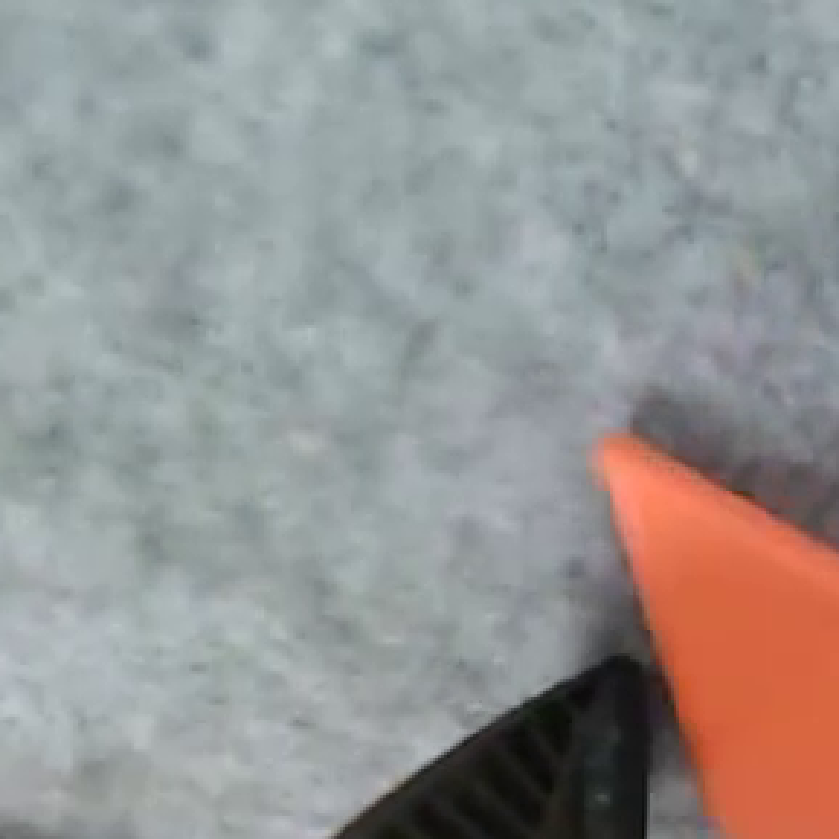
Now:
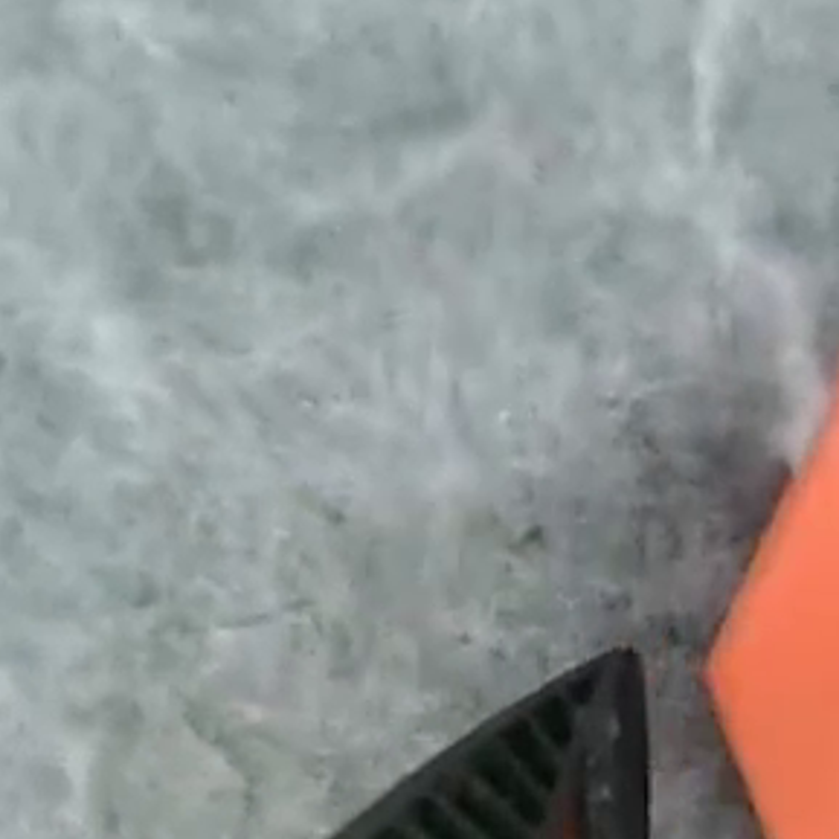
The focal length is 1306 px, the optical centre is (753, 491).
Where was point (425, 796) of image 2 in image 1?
on the gripper
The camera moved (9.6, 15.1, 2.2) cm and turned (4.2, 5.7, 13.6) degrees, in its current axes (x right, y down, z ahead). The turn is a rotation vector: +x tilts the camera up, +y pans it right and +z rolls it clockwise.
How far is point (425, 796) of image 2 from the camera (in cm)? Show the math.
In image 1: it moves with the camera, so can't triangulate
Estimated depth ≈ 10.2 cm
